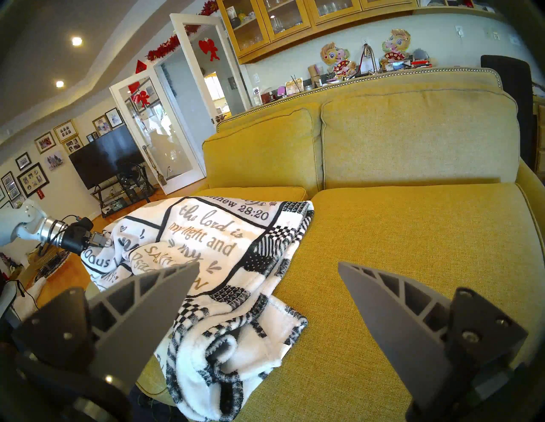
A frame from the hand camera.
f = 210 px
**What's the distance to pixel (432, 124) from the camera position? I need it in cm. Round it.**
approximately 51 centimeters

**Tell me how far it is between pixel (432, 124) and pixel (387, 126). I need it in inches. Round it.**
approximately 5 inches

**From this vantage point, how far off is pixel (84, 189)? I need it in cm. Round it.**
approximately 386 centimeters

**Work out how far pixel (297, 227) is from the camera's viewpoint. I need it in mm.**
approximately 439 millimeters

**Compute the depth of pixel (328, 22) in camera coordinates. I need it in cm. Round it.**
approximately 147 centimeters

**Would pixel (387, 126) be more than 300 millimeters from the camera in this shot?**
yes

